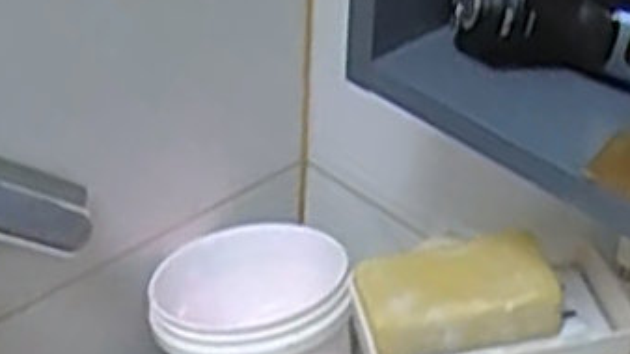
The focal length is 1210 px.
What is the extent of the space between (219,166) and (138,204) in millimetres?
62

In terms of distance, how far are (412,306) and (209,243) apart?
9.40 inches

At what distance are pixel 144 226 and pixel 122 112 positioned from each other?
0.283 ft

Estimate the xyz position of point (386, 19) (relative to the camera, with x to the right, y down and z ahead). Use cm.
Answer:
(3.3, -7.3, 56.3)

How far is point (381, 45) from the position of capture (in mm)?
572

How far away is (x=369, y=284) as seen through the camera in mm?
593

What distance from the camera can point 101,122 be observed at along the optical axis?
692 millimetres

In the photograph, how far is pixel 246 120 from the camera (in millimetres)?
770

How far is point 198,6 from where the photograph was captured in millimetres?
702

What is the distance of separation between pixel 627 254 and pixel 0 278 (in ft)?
1.12

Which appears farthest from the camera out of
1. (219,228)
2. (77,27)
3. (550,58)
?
(219,228)

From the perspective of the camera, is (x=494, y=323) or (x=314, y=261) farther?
(x=314, y=261)

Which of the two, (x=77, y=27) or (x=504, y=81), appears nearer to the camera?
(x=504, y=81)

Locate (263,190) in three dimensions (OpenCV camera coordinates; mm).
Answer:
(-34, 9, 813)

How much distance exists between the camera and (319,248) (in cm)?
81.3

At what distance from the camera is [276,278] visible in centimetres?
80.6

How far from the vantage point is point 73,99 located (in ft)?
2.20

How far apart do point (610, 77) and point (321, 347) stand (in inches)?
10.11

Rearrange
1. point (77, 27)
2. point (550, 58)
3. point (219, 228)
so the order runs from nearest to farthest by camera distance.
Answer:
point (550, 58)
point (77, 27)
point (219, 228)

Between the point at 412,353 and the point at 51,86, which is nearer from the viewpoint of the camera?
the point at 412,353

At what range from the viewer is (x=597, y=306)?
2.012ft

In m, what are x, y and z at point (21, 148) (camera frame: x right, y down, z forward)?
(-0.160, -0.016, 0.657)

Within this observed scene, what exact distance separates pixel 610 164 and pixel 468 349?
123 mm
